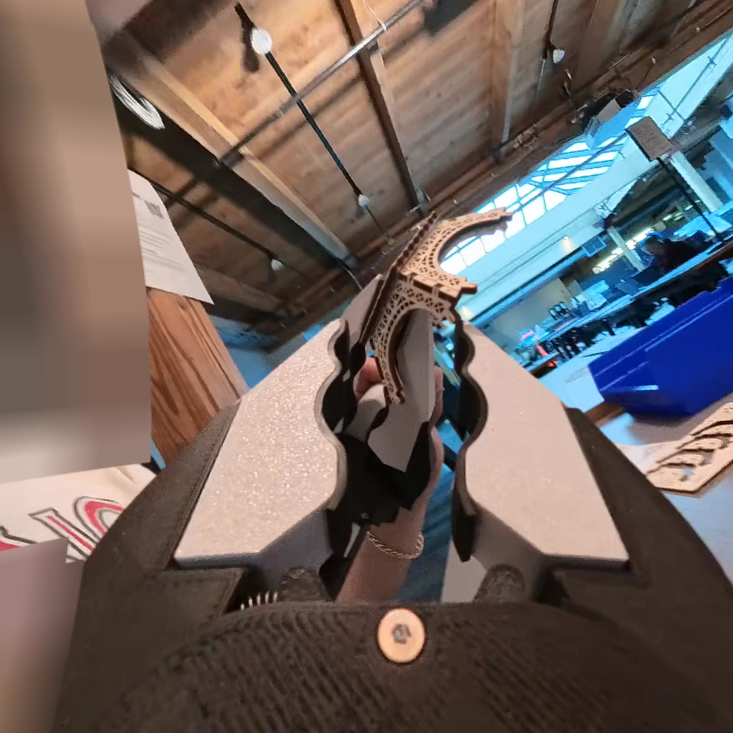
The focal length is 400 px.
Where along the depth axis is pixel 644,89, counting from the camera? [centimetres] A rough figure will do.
Roughly 459 centimetres.
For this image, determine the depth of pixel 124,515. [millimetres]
Around 73 millimetres.
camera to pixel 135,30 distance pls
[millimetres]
I'd say 2239 millimetres.
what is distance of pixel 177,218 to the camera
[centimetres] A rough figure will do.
Depth: 359 centimetres.
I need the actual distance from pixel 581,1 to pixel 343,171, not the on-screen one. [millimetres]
Straight line: 2837 millimetres.
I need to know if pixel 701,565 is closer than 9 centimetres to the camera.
Yes.
